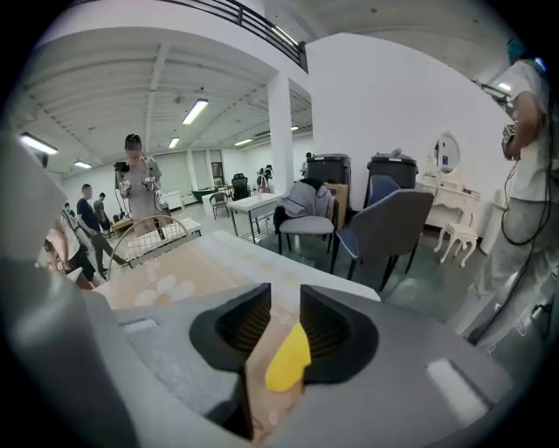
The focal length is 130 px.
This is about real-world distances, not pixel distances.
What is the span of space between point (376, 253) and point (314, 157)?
142.6 centimetres

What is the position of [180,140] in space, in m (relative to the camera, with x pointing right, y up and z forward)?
(-3.736, 2.811, 3.577)

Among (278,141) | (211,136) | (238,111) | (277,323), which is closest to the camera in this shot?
(277,323)

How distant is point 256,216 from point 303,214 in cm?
62.7

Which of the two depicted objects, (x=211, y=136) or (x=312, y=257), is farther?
(x=211, y=136)

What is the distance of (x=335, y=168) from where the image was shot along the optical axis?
1.533 metres

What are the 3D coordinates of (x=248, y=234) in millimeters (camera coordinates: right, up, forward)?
(-601, -265, 2164)

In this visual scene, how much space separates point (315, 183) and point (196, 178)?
5580 millimetres

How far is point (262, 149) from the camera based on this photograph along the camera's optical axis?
5.221 meters

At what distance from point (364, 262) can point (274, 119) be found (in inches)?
82.92

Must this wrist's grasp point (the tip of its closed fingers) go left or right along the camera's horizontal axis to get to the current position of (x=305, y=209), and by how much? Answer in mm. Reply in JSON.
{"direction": "right", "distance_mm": 220}

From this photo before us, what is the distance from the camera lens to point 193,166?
4.633 m

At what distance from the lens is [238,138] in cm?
480.4

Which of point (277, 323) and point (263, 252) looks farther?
point (263, 252)

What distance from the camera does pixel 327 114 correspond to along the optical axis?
73.35 inches

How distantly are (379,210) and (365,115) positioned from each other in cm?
210.3

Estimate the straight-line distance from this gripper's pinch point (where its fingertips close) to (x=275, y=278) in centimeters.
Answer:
21.5

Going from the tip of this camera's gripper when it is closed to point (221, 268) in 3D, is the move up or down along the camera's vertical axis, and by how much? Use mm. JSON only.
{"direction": "down", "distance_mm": 87}

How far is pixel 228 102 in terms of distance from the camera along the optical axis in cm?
225.0

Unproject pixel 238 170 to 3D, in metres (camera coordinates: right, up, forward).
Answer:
(-2.046, 2.189, 5.573)

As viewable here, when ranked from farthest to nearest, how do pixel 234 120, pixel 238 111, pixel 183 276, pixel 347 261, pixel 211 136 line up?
pixel 211 136, pixel 234 120, pixel 238 111, pixel 347 261, pixel 183 276

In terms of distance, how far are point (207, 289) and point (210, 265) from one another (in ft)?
0.303

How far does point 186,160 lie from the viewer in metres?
4.465

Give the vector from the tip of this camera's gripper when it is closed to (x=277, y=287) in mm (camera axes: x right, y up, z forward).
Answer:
(-8, -103, 168)

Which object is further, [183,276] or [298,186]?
[298,186]

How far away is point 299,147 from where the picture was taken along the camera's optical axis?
4.658m

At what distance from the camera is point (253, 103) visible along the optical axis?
223.4 centimetres
